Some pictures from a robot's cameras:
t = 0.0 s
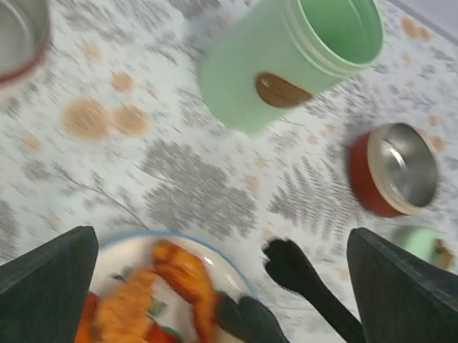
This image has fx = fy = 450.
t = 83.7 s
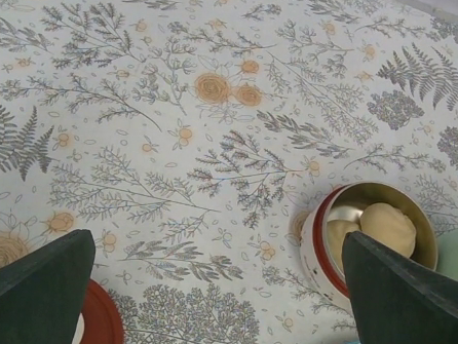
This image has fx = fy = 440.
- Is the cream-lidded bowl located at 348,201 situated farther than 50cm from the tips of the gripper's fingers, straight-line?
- no
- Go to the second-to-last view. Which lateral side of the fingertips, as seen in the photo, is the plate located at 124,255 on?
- left
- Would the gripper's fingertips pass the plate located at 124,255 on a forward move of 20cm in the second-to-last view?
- yes
